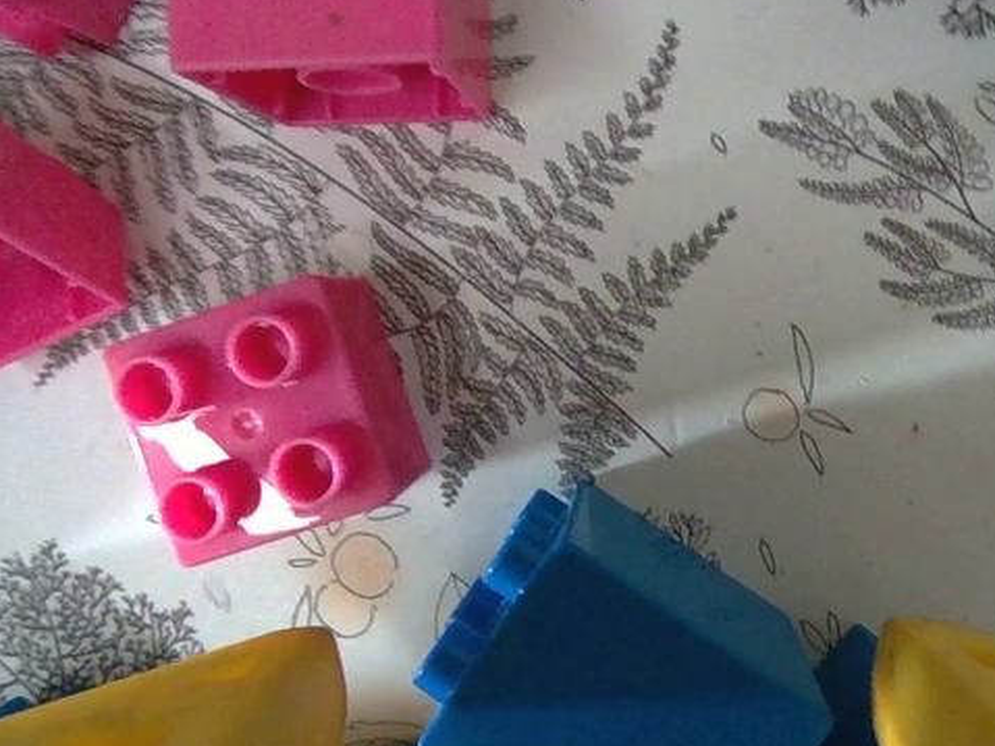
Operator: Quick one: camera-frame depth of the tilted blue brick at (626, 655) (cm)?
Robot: The distance from the camera to the tilted blue brick at (626, 655) is 9.3 centimeters.
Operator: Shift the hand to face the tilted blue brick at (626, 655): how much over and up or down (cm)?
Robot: Depth aside, aligning with the tilted blue brick at (626, 655) needs a move of 0.2 centimeters to the right and 0.1 centimeters up.
